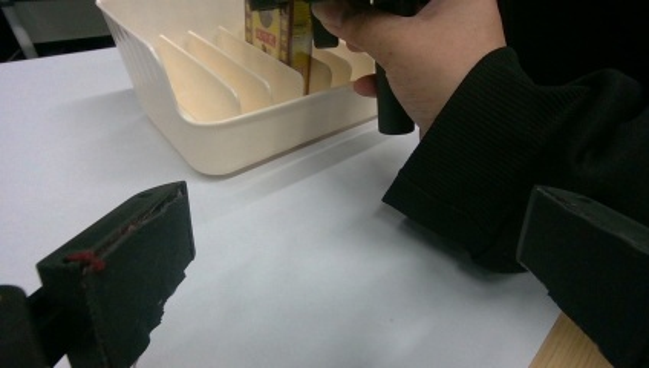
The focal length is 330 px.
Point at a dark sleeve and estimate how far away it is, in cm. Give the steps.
Location: (521, 134)
Opposite edges: (480, 263), (607, 71)
Span in the image = sqrt((607 - 480)^2 + (263 - 71)^2) = 230 px
True span: about 10.9 cm
Distance = focal length * true span / span in the image = 330 * 10.9 / 230 = 15.6 cm
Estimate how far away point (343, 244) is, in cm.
20.6
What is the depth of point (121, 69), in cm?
35.8
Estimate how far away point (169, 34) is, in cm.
27.5
